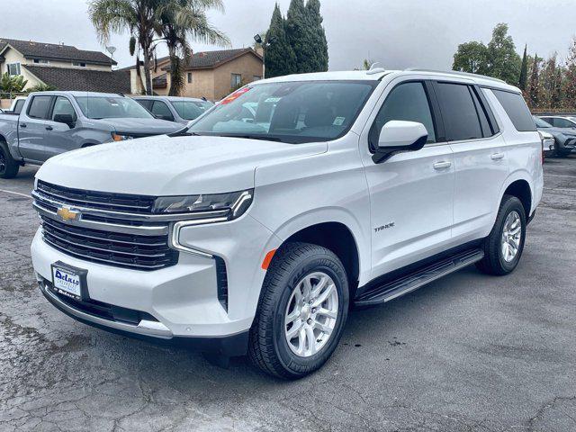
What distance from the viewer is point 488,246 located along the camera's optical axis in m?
5.62

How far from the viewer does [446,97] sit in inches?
195

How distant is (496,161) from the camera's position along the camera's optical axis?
5391 millimetres

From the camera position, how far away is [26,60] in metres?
52.7

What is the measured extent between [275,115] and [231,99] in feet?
2.71

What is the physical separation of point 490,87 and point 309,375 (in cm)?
350

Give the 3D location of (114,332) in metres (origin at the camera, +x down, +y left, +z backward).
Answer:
(0.64, 0.95, -3.28)

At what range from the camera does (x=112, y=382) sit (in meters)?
3.55

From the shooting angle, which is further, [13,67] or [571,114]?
[13,67]

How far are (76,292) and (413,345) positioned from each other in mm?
2279

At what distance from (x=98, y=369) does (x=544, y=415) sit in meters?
2.62

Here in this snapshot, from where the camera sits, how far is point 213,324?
10.0 feet

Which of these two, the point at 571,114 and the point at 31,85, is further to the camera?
the point at 31,85

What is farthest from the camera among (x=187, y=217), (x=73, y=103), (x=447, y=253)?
(x=73, y=103)

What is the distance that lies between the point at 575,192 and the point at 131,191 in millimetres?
11486

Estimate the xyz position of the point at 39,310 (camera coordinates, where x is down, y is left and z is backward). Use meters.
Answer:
(0.75, 1.99, -4.76)

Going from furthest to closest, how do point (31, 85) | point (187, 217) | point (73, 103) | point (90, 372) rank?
point (31, 85) → point (73, 103) → point (90, 372) → point (187, 217)

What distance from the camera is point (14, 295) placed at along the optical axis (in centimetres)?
510

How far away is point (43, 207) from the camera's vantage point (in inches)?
145

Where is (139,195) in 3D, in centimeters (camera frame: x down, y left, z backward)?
(-10, 77, -307)

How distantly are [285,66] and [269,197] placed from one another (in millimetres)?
44031

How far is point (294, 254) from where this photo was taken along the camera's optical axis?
135 inches

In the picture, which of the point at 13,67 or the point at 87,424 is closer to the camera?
the point at 87,424
